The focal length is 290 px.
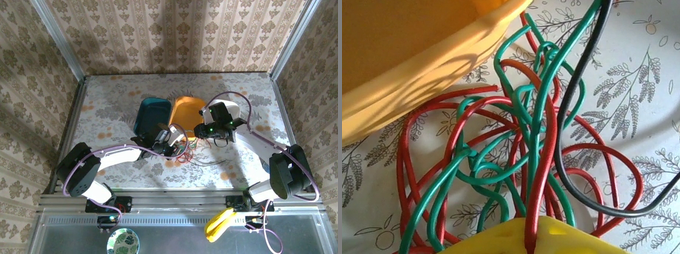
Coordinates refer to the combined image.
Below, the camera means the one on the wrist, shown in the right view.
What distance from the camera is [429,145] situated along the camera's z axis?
152mm

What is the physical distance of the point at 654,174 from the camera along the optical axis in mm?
169

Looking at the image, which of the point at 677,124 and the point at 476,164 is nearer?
the point at 476,164

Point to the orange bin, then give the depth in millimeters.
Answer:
[399,38], 161 millimeters

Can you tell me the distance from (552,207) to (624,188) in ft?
0.15

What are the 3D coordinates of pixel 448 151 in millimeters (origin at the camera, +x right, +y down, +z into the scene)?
(-29, 12, 138)

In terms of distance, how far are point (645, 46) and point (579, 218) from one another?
0.12 metres

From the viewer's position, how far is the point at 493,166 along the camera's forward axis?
0.15 metres

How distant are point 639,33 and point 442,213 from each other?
170 mm

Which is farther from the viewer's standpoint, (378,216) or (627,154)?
(627,154)

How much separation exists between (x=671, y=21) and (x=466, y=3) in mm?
145

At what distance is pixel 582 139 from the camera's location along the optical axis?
0.17m

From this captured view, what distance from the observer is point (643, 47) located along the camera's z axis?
19.1cm

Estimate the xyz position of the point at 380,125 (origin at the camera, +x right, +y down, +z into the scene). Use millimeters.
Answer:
(-61, -1, 138)

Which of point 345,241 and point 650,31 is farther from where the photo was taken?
point 650,31

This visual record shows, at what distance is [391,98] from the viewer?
11.0 centimetres

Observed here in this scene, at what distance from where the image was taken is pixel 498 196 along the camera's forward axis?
0.15m

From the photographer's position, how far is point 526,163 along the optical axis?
15.5 centimetres
